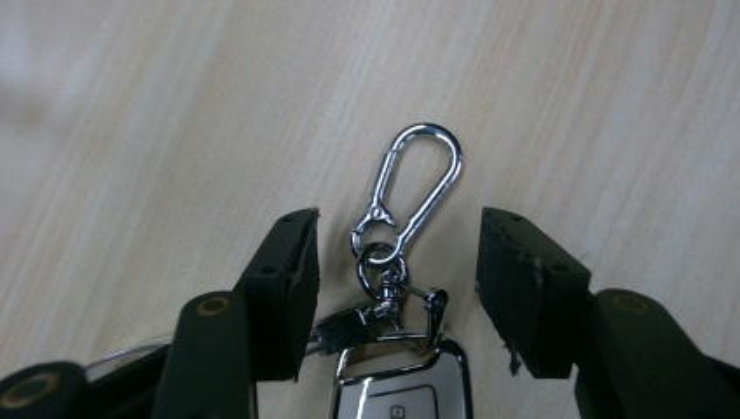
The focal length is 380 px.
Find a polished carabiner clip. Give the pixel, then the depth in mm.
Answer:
(417,185), 116 mm

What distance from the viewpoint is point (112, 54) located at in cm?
13.1

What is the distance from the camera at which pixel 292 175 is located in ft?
0.395

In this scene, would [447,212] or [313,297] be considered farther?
[447,212]

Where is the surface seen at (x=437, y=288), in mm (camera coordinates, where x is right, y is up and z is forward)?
(20, -23, 111)

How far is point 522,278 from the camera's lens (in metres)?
0.073

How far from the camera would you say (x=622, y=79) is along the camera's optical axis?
0.112m

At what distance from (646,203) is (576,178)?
2.0 centimetres

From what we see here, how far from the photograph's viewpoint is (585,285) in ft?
0.214

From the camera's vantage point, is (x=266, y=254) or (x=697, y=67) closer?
(x=266, y=254)

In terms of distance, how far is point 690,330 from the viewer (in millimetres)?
105

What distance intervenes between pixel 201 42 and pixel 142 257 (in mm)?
75

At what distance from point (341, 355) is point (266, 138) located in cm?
7.1

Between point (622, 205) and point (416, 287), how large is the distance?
0.211ft

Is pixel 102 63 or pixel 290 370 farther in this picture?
pixel 102 63

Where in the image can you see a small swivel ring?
[377,259]

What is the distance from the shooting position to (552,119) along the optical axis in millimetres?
113

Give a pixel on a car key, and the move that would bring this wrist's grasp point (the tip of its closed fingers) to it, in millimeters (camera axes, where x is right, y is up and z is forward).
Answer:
[402,397], offset (-1, -40, -17)

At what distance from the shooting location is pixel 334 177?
0.391 feet

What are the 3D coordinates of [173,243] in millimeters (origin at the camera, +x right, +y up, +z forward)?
(-64, -11, 123)
